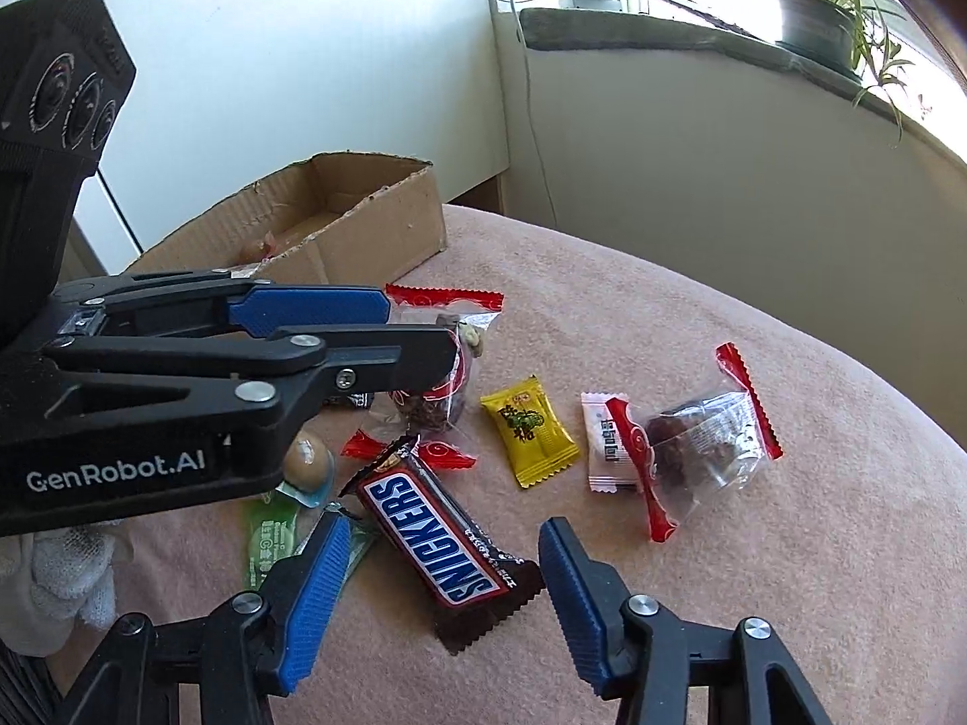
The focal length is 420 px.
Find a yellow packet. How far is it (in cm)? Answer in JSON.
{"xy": [539, 447], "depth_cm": 16.4}
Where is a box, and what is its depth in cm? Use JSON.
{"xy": [345, 216], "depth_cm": 19.6}
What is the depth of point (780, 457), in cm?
14.1
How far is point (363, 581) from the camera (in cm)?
14.5
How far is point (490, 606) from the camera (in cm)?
12.9
